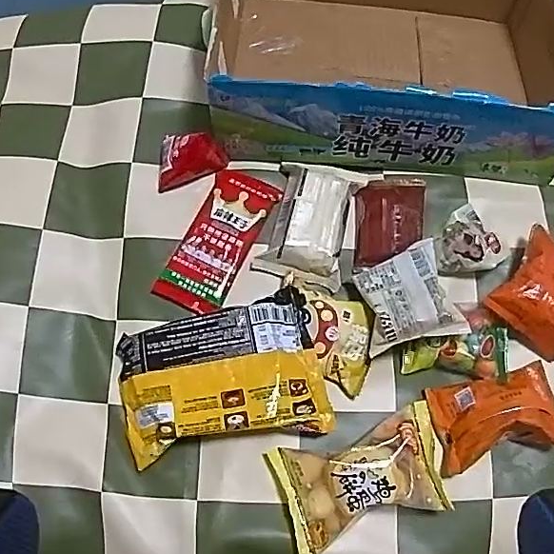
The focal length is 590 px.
The arm must reach the orange pack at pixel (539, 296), starting from the yellow packet at pixel (280, 386); which direction across the image is that, right or left?
right
With 12 o'clock as straight ahead, which is closer to the direction of the orange pack for a viewer in front of the camera looking back at it: 9 o'clock or 3 o'clock?
9 o'clock
If y coordinates were measured upward from the bottom edge of the photo, which of the yellow packet at pixel (280, 386) or the red packet at pixel (211, 253) would have the smaller y?
the yellow packet
If pixel rows were numbered from the bottom of the photo upward, which of the orange pack or the yellow packet at pixel (280, 386) would sit on a higher-numbered row?
the orange pack
